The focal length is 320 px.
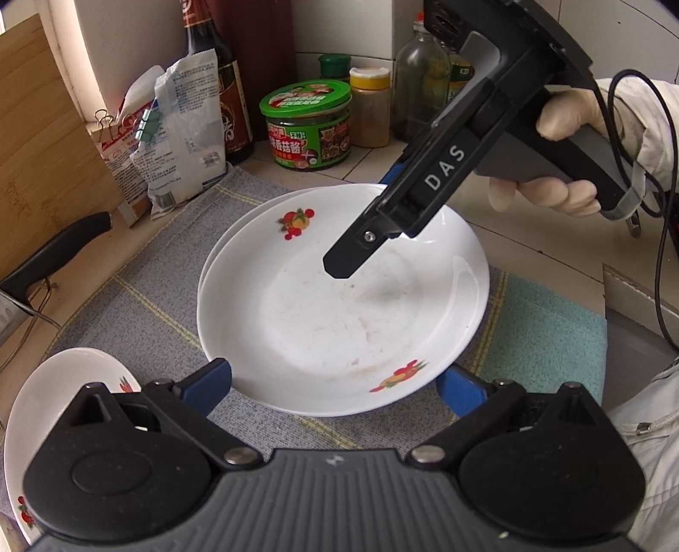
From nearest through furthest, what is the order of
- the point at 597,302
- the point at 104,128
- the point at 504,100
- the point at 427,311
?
the point at 504,100 < the point at 427,311 < the point at 597,302 < the point at 104,128

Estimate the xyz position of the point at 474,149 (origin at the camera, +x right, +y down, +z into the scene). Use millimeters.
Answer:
(53, -50, 111)

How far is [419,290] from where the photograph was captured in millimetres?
178

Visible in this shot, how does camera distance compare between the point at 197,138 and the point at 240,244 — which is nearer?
the point at 240,244

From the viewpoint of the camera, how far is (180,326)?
0.23 metres

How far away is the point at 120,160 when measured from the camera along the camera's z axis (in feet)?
0.90

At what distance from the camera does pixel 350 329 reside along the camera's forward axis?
0.17 m

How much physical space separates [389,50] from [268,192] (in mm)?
238

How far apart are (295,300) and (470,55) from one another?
187mm

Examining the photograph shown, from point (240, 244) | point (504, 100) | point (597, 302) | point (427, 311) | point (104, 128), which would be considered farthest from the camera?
point (104, 128)

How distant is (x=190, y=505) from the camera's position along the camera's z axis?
0.04 m

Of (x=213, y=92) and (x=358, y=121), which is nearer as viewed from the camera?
(x=213, y=92)

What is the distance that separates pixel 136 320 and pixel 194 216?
0.13 m

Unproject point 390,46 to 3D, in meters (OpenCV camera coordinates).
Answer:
(0.064, -0.285, 0.318)

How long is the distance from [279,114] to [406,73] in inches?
6.28

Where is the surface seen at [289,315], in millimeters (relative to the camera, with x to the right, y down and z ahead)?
(-29, 23, 179)

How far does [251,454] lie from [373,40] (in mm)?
431

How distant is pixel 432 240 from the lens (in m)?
0.18

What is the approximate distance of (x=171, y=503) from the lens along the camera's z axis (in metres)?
0.04

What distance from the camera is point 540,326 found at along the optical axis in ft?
0.69

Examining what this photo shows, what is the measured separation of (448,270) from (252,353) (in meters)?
0.12

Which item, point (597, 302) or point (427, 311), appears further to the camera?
point (597, 302)

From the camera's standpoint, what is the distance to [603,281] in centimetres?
24.1
